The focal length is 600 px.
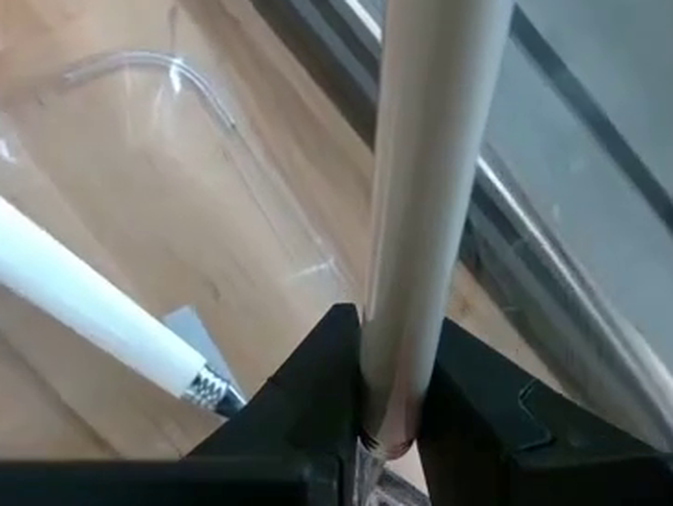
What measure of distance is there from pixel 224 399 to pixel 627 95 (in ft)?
5.272

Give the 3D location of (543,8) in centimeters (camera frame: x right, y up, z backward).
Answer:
(52.5, 62.2, -150.0)

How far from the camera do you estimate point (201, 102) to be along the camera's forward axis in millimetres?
204

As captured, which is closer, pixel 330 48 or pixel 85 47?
pixel 85 47

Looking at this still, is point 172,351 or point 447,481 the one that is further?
point 172,351

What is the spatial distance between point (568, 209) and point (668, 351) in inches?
14.82

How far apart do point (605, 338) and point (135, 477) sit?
0.685 feet

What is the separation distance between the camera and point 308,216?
0.672ft

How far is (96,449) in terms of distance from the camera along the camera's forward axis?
0.166 m

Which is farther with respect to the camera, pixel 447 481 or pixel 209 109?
pixel 209 109

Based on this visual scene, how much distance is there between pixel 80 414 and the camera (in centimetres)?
16.7

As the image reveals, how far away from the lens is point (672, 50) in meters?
1.616

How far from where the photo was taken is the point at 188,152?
197 millimetres

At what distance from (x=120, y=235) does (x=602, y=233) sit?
1343 mm

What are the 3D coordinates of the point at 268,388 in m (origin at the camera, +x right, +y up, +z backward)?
(-0.008, -0.017, -0.074)

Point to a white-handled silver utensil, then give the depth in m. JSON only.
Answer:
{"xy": [434, 128], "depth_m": 0.057}

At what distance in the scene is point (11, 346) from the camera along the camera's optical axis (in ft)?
0.544

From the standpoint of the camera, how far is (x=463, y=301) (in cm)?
21.7
